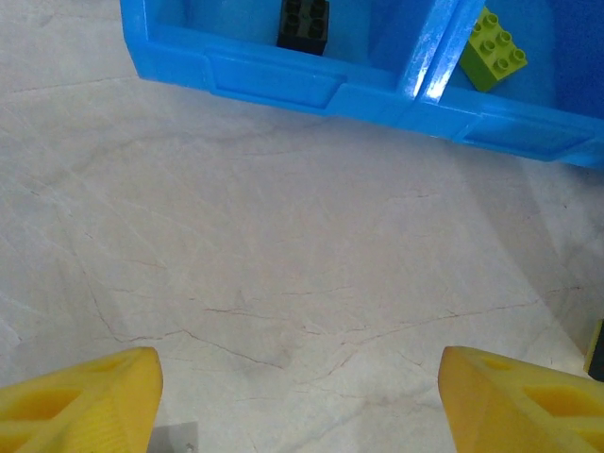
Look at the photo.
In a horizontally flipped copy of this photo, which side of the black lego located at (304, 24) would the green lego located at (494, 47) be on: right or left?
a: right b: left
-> b
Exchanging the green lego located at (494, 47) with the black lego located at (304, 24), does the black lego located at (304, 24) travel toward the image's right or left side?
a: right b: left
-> a
